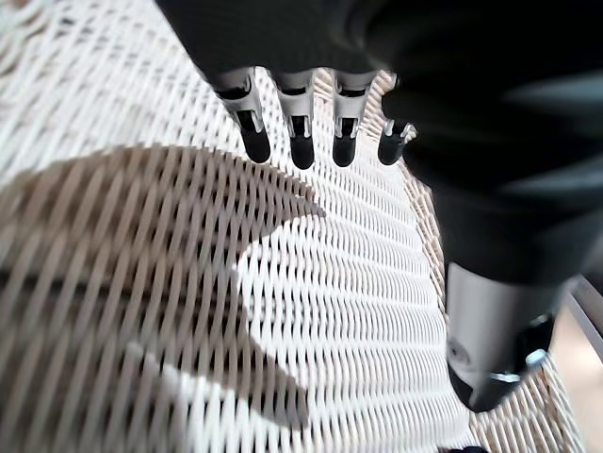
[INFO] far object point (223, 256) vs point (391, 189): Point (391, 189).
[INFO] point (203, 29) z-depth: 7 cm.
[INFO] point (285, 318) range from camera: 14 cm.
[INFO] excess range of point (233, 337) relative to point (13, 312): 4 cm.
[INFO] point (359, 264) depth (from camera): 20 cm.
